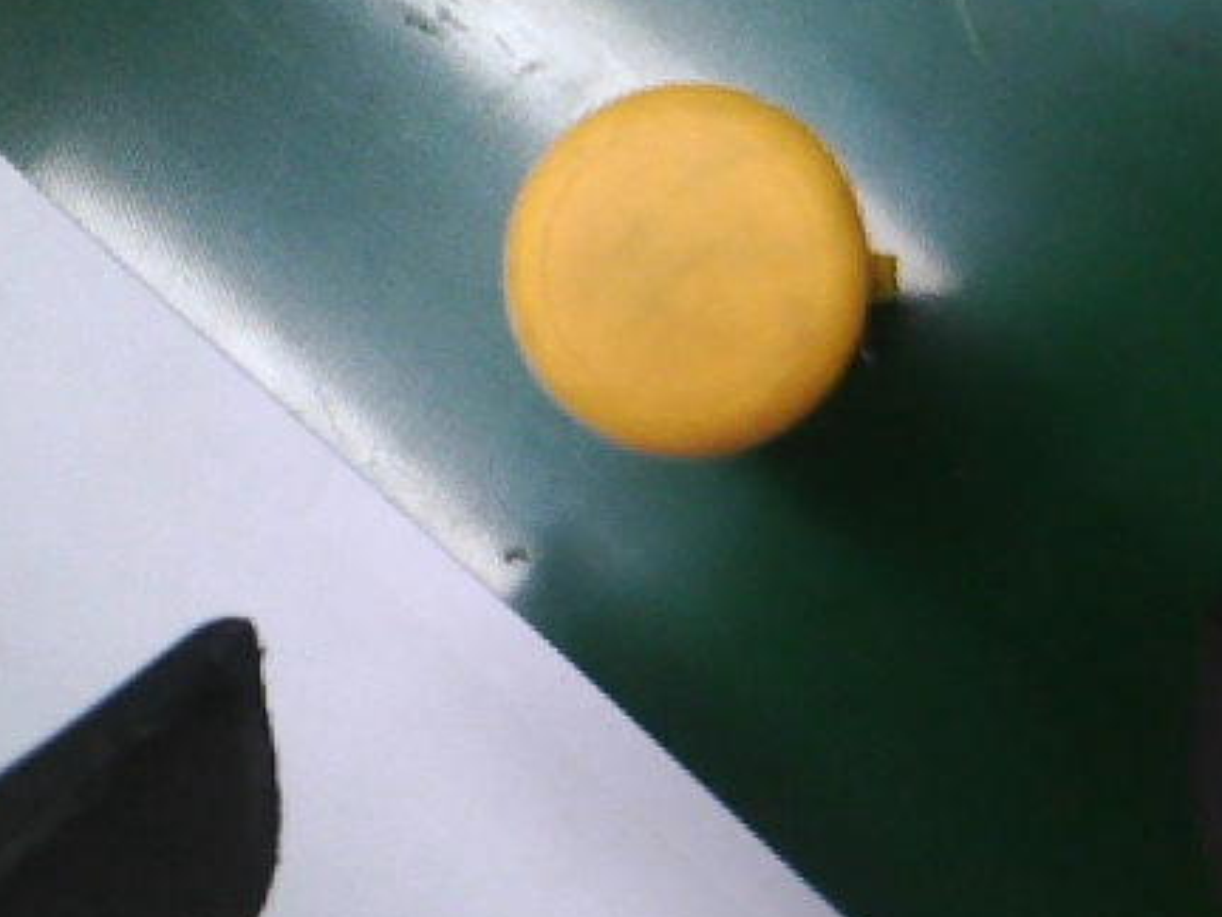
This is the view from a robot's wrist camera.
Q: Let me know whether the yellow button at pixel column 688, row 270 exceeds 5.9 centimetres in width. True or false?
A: false
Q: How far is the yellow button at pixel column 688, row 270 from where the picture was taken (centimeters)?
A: 9.9 centimetres
